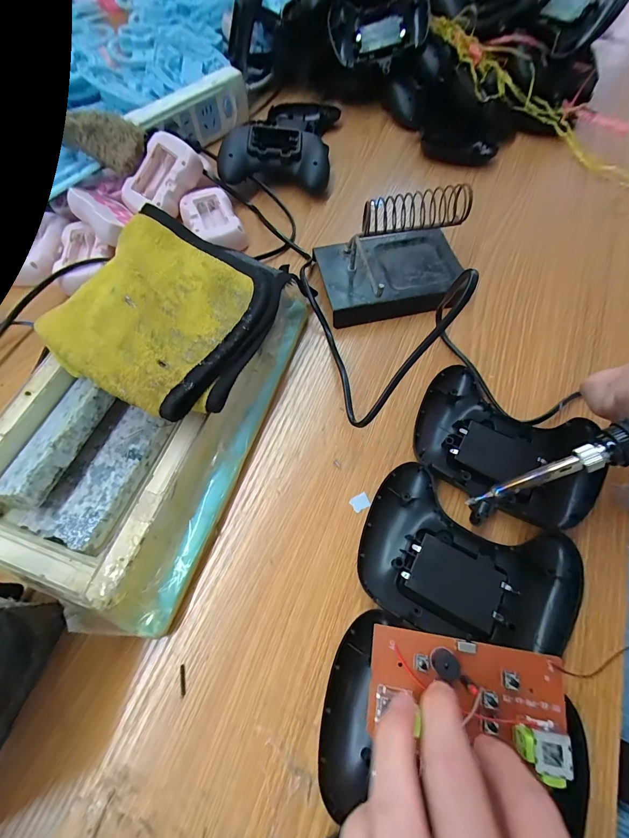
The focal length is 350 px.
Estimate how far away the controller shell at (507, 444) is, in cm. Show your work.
Opposite edges: (418, 410), (601, 489)
True span ≈ 14.1 cm
Span in pixels = √((601 - 418)² + (489 - 410)²) = 199 px
Depth = focal length × true span / span in pixels = 350 × 14.1 / 199 = 24.8 cm
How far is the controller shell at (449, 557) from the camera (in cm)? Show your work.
Opposite edges: (366, 520), (576, 621)
True span ≈ 14.5 cm
Span in pixels = √((576 - 366)² + (621 - 520)²) = 233 px
Depth = focal length × true span / span in pixels = 350 × 14.5 / 233 = 21.8 cm
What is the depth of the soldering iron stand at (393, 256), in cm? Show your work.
Opposite edges: (314, 249), (465, 220)
True span ≈ 13.7 cm
Span in pixels = √((465 - 314)² + (249 - 220)²) = 154 px
Depth = focal length × true span / span in pixels = 350 × 13.7 / 154 = 31.1 cm
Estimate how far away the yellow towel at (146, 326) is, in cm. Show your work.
Opposite edges: (44, 313), (223, 406)
True span ≈ 14.1 cm
Span in pixels = √((223 - 44)² + (406 - 313)²) = 202 px
Depth = focal length × true span / span in pixels = 350 × 14.1 / 202 = 24.4 cm
